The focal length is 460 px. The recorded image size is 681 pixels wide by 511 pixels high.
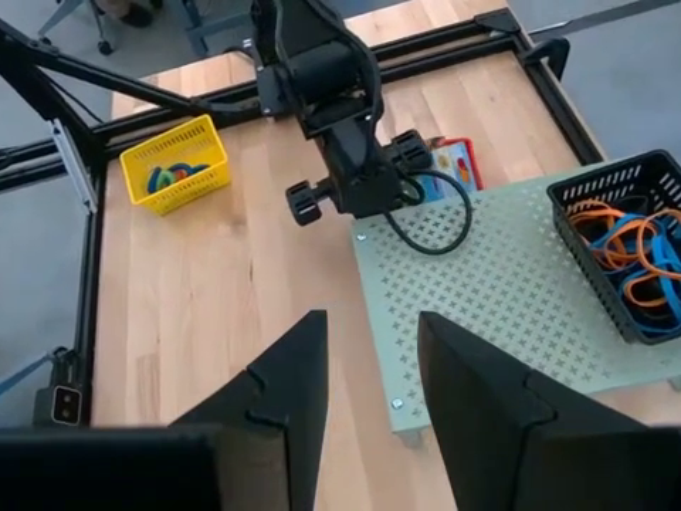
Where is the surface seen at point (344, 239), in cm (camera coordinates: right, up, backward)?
(0.5, 2.3, -64.1)

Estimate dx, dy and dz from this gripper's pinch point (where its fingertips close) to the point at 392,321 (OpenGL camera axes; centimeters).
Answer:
(3.9, -4.3, -32.3)

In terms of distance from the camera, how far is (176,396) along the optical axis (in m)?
0.572

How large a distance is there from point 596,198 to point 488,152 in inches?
10.05

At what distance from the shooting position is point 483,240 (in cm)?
45.7

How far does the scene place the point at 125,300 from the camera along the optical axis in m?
0.650

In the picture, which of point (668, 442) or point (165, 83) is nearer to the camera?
point (668, 442)

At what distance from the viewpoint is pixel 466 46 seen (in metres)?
0.759

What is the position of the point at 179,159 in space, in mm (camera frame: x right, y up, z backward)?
(-261, 155, -743)

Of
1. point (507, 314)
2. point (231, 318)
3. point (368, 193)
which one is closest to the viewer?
point (507, 314)

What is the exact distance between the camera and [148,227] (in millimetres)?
704

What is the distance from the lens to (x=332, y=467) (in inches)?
19.97

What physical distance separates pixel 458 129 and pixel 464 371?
672 millimetres

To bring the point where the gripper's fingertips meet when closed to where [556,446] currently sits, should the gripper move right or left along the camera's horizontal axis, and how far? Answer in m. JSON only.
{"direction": "right", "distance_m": 0.016}

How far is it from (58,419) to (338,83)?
1.614ft

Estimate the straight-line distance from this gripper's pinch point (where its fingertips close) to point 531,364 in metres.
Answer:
0.332

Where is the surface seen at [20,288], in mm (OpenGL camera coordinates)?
(-1193, -124, -1695)

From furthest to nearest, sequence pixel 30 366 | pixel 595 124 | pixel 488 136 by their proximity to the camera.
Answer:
1. pixel 595 124
2. pixel 30 366
3. pixel 488 136

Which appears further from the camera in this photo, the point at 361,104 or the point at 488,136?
the point at 488,136

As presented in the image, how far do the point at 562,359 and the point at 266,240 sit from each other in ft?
1.355

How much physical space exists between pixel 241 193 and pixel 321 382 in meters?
0.648

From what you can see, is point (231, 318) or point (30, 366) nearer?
point (231, 318)

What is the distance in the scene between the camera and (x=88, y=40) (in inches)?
97.60

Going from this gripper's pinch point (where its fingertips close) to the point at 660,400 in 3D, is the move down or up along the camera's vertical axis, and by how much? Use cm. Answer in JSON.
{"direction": "down", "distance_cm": 13.6}

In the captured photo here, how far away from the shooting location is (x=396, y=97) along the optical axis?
75.0cm

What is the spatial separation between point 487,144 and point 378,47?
26.7 centimetres

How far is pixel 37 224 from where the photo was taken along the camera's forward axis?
6.005ft
